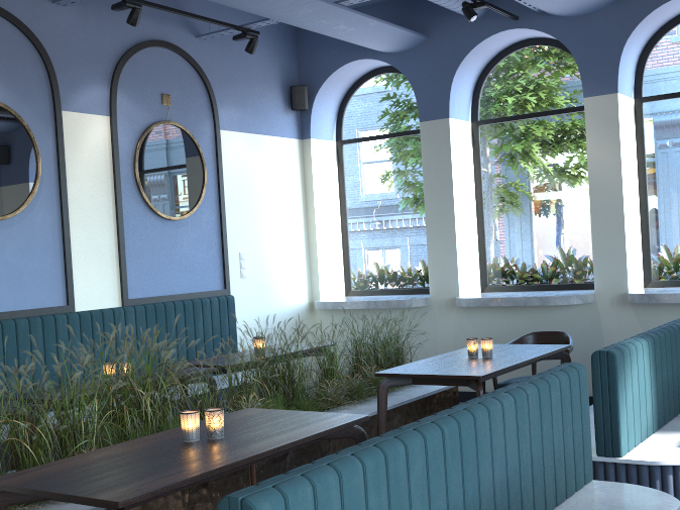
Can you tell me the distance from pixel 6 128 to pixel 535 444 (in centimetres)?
470

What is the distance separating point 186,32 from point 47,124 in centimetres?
182

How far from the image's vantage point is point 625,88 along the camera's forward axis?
7.69 meters

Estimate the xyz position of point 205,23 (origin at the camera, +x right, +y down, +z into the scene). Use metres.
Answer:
(-1.23, -2.11, 8.23)

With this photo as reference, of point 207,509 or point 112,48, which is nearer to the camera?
point 207,509

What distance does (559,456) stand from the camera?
344 cm

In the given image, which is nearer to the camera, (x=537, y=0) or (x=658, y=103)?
(x=537, y=0)

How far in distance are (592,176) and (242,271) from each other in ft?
10.8

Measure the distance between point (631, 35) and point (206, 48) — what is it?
12.2ft

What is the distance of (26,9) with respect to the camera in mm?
6629

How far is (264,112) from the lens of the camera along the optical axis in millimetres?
8882

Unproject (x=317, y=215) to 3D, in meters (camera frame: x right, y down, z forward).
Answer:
(-0.24, -0.41, 9.36)

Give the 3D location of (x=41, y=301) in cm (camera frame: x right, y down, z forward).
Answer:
(-219, 34, 660)

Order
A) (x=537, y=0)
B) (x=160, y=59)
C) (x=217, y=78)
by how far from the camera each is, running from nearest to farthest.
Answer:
(x=537, y=0) → (x=160, y=59) → (x=217, y=78)

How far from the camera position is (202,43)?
818cm

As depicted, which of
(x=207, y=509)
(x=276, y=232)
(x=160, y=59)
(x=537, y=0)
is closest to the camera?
(x=207, y=509)

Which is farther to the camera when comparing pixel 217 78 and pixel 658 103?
pixel 217 78

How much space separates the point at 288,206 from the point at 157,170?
1.82 meters

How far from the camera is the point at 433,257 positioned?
28.1ft

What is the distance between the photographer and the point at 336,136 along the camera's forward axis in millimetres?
9713

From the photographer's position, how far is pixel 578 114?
8.22 metres

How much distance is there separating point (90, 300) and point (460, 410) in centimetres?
474

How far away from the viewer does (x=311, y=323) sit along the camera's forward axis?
9.35 meters
